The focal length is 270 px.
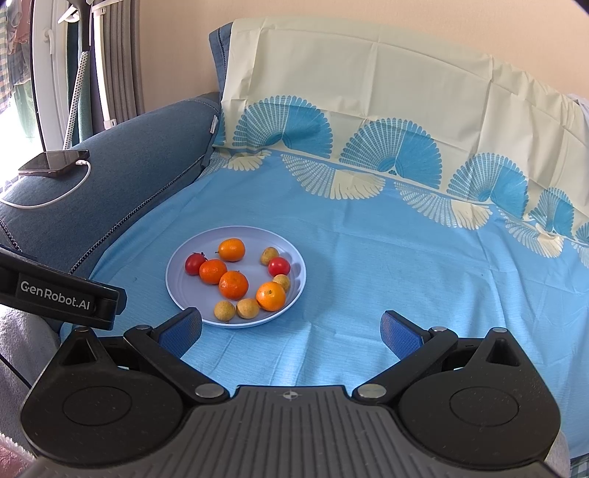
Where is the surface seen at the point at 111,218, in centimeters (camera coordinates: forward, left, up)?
(38.9, 30.2, 4.7)

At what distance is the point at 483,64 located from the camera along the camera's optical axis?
1.518 feet

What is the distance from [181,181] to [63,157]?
0.948ft

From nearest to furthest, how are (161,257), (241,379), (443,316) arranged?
1. (241,379)
2. (443,316)
3. (161,257)

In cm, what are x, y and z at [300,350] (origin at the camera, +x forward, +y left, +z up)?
(30.5, -1.0, -12.1)

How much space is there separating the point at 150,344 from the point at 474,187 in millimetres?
778

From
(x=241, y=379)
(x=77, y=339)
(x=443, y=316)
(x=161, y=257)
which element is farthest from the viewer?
(x=161, y=257)

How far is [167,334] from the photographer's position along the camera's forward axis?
9.4 cm

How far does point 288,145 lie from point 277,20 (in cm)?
36.0

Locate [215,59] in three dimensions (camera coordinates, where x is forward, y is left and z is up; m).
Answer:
(0.654, 0.224, 0.554)

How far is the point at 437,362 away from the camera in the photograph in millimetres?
70

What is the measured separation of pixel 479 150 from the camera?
570 mm

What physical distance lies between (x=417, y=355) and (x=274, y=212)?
466 mm

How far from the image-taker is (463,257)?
45.5cm

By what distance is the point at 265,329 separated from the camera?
12.88 inches

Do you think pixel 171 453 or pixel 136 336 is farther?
pixel 136 336

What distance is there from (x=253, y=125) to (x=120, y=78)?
0.628 meters

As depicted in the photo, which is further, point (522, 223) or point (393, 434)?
point (522, 223)

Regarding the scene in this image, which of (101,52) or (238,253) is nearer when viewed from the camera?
(238,253)

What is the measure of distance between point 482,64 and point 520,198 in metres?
0.375

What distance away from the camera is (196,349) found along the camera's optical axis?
11.60 inches

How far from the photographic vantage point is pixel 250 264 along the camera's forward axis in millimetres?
408

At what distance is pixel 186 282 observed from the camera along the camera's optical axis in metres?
0.365
